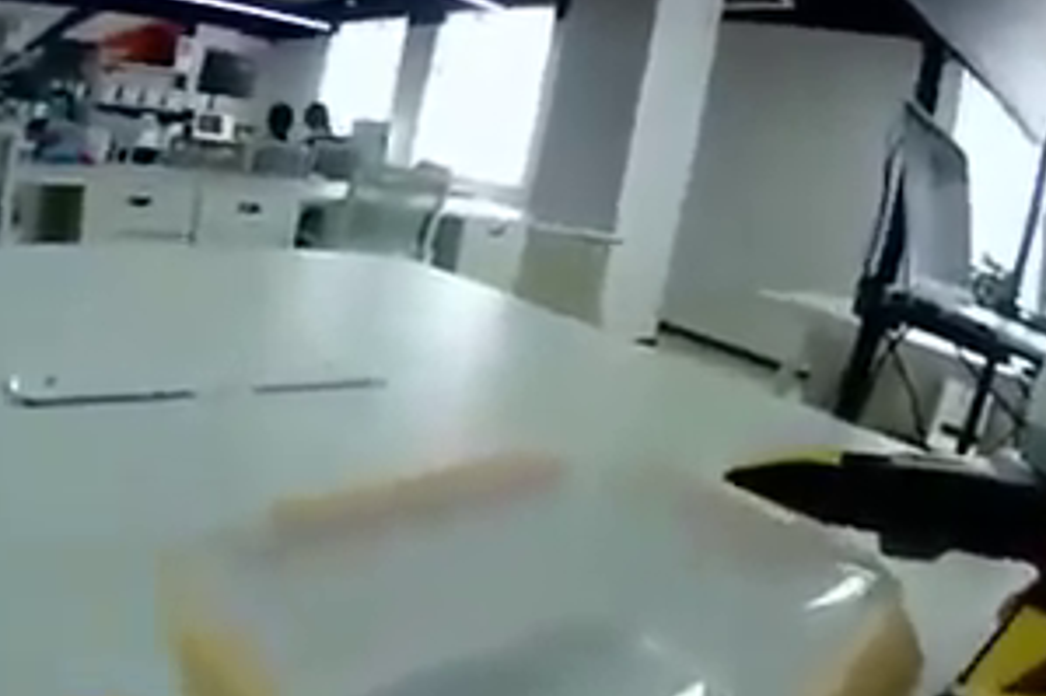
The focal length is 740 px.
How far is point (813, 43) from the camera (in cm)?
471.3
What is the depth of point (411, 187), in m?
2.881
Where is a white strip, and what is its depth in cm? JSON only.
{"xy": [250, 8], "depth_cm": 583.0}
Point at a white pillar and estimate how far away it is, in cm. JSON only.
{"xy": [631, 68], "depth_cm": 448.7}
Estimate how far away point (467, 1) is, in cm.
561.2
